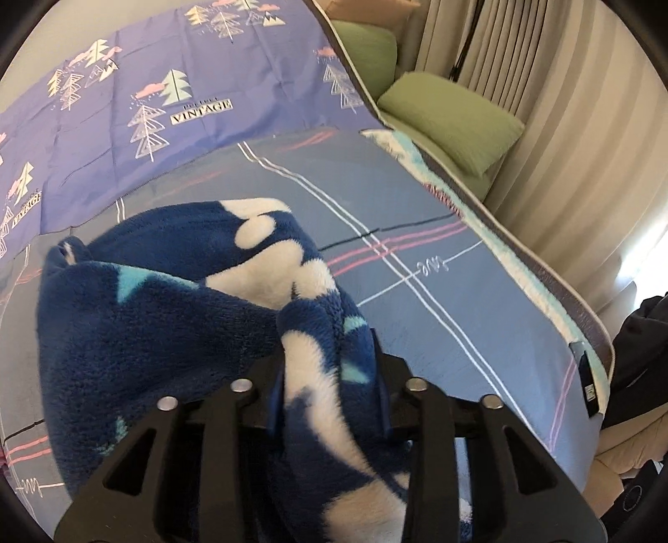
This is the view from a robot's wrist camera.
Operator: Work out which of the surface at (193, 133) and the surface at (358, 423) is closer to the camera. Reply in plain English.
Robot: The surface at (358, 423), by the look of it.
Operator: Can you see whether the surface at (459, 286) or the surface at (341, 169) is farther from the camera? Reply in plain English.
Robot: The surface at (341, 169) is deeper.
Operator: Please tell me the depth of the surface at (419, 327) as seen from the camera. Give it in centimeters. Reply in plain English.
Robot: 23 cm or so.
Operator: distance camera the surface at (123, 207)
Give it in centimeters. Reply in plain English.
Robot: Roughly 39 cm from the viewpoint.
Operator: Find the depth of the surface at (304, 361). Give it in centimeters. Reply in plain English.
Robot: Looks like 9 cm.
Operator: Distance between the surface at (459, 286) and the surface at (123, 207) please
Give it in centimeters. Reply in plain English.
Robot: Approximately 62 cm.
